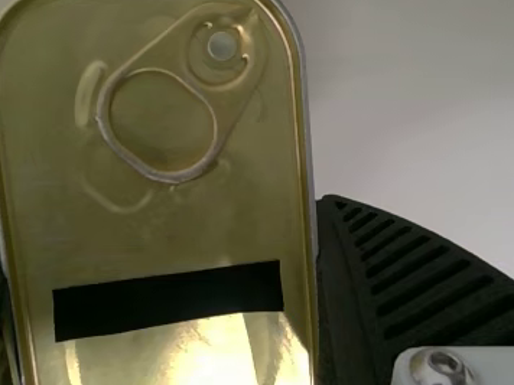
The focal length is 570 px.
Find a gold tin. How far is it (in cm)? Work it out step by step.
Position in the image: (145, 104)
Endpoints: (4, 254), (313, 228)
Size in pixels = sqrt((313 - 4)^2 + (254 - 228)^2) = 310 px
Real size: about 5.5 cm
Depth = focal length * real size / size in pixels = 570 * 5.5 / 310 = 10.1 cm
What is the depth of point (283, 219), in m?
0.104
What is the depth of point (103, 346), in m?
0.101
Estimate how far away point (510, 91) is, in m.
0.179
